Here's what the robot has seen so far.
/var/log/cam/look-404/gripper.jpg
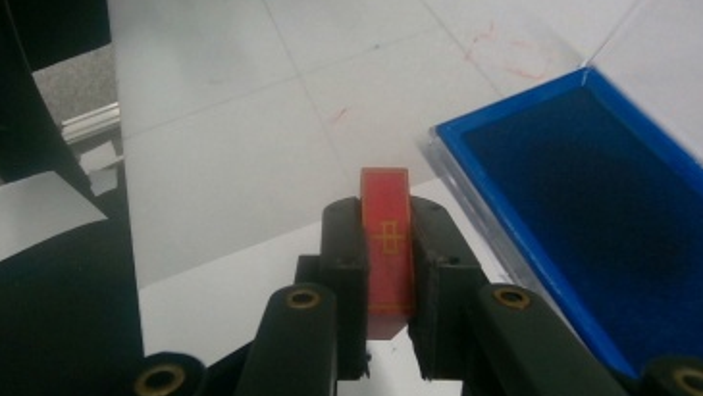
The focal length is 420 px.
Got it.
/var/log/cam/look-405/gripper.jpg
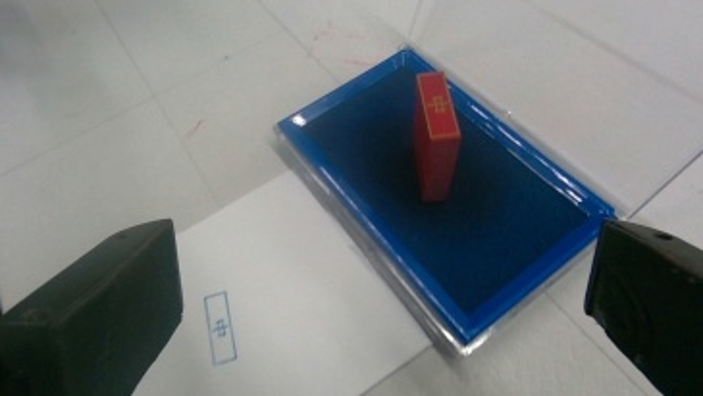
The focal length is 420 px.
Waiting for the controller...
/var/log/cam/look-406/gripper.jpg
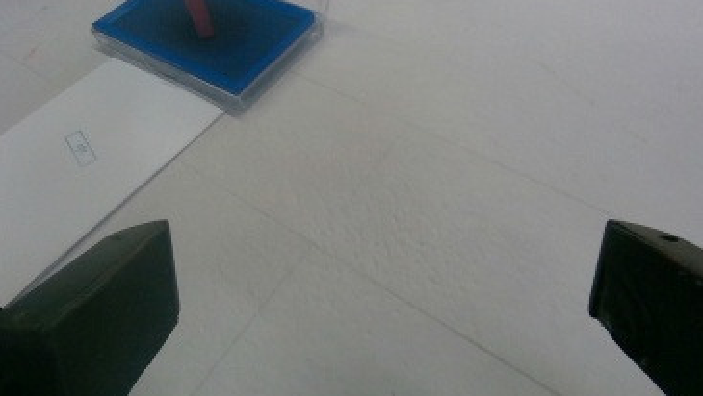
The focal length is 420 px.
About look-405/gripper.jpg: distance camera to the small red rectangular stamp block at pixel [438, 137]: 143 millimeters
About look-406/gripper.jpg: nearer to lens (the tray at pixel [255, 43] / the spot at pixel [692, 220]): the spot at pixel [692, 220]
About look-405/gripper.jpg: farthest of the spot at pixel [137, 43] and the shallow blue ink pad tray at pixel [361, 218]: the spot at pixel [137, 43]
